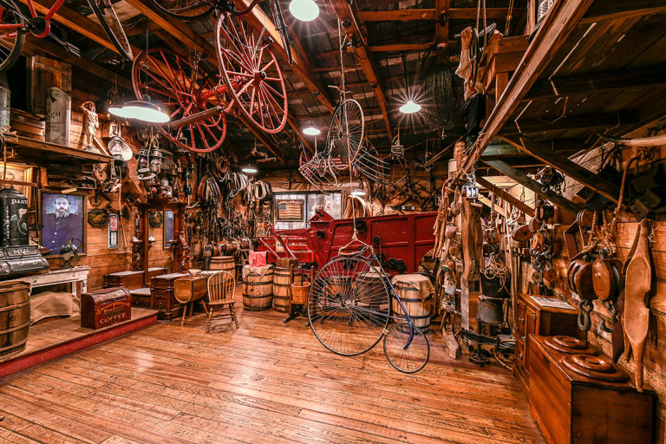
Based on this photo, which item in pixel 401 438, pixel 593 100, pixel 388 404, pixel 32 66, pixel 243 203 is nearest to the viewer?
pixel 593 100

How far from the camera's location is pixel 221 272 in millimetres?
4816

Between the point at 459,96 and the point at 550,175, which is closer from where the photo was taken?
the point at 550,175

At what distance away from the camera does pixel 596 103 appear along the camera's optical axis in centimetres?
179

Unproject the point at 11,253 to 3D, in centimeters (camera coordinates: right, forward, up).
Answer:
(-401, 323, -40)

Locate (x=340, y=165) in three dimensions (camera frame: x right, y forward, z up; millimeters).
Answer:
(132, 4633, 1017)

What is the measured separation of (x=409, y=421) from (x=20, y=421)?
3443 millimetres

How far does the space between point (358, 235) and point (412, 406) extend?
9.63ft

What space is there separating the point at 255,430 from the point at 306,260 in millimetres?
3891

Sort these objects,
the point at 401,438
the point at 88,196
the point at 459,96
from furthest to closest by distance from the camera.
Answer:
1. the point at 88,196
2. the point at 459,96
3. the point at 401,438

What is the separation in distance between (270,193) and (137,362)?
7608mm

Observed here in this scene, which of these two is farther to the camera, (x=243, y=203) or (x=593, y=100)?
(x=243, y=203)

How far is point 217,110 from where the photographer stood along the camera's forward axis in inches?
138

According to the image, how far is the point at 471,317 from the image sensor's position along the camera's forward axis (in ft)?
15.0

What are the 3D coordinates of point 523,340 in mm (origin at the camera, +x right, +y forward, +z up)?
(2107, 2863, -1310)

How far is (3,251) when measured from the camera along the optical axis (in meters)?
3.17

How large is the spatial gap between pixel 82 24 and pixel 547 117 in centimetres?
600

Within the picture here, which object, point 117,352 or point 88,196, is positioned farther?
point 88,196

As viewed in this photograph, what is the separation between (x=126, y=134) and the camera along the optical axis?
578cm

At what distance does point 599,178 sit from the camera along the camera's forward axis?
1.87m

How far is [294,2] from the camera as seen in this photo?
3000 millimetres

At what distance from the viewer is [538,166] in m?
3.18

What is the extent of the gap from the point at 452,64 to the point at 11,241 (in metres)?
6.42
